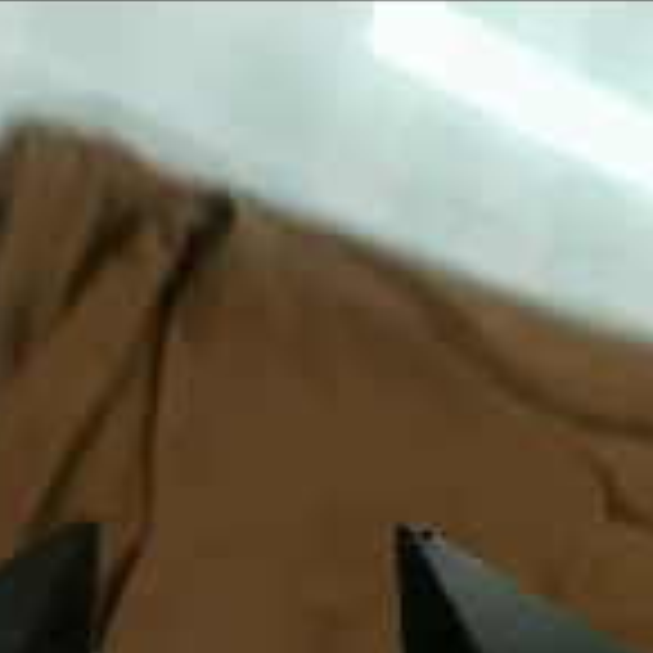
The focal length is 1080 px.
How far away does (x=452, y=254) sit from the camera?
1.455ft

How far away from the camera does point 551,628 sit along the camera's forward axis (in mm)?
89

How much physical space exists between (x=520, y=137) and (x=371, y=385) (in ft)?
0.447

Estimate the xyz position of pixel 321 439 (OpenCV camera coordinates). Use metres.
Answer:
(-0.002, 0.041, 0.396)

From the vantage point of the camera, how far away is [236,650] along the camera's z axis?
36.3 centimetres

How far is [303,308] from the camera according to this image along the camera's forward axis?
40.2 cm

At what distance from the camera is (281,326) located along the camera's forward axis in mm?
396

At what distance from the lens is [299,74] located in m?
0.423

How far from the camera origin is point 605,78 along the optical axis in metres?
0.503

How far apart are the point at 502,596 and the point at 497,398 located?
347mm

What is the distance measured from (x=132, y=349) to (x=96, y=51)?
10.6cm

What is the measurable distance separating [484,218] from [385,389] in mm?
91

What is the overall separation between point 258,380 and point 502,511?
117 mm

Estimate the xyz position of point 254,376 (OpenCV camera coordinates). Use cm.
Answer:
(-2.6, 1.8, 38.7)

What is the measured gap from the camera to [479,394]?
43.4cm

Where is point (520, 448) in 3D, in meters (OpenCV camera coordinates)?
(0.078, 0.049, 0.440)

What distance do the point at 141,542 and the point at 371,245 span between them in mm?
147

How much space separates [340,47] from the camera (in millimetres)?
434
